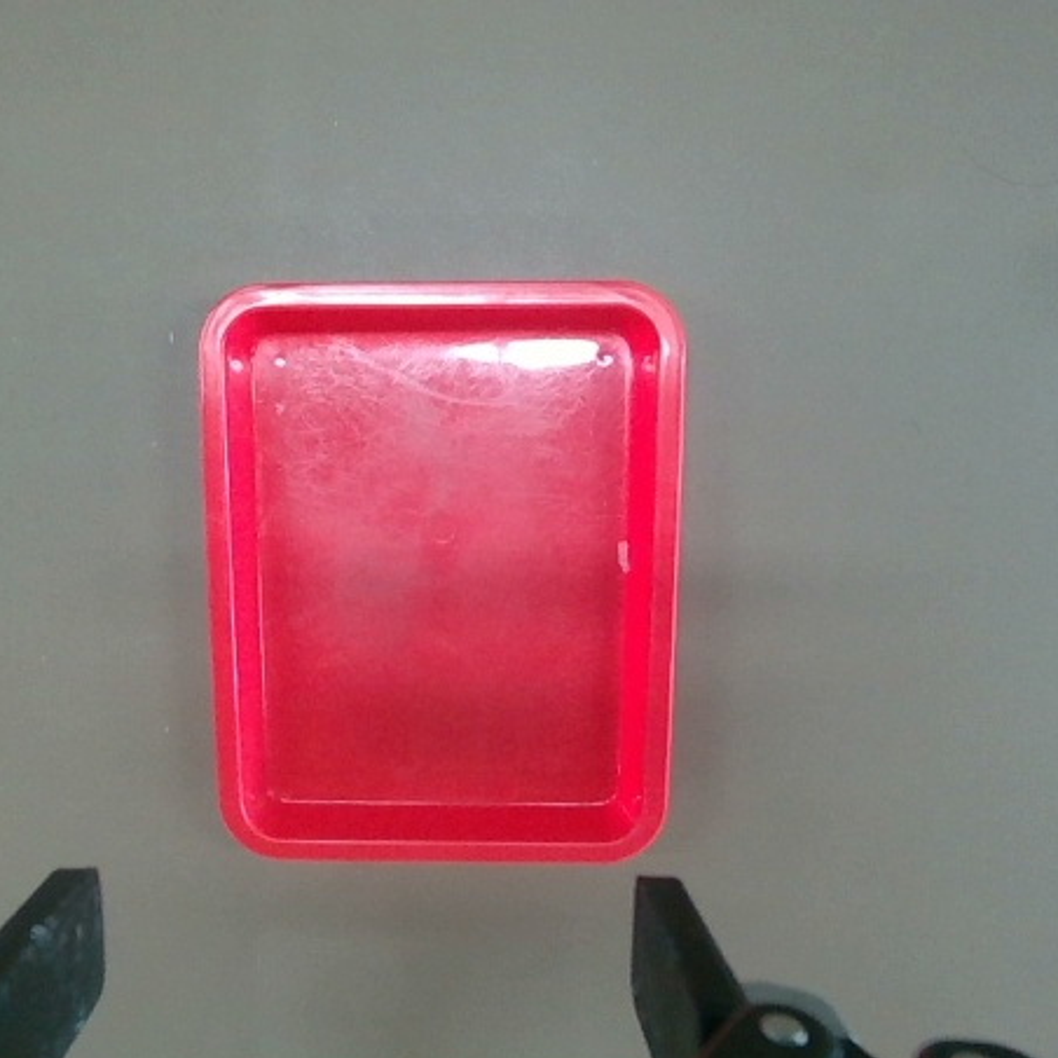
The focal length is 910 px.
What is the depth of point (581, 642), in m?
0.545
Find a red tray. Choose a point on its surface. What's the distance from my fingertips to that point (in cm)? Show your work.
Where the fingertips would meet: pixel (376, 895), depth ≈ 16.4 cm
Red tray: pixel (443, 462), depth ≈ 53.0 cm
Forward = object depth − fingertip depth = 53.0 − 16.4 = 36.6 cm
Right of the fingertips ≈ 1.5 cm
Down from the fingertips ≈ -12.0 cm
Distance = √(forward² + right² + down²) = √(36.6² + 1.5² + (-12.0)²) = 38.5 cm
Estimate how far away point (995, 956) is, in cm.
56.8
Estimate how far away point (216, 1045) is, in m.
0.599
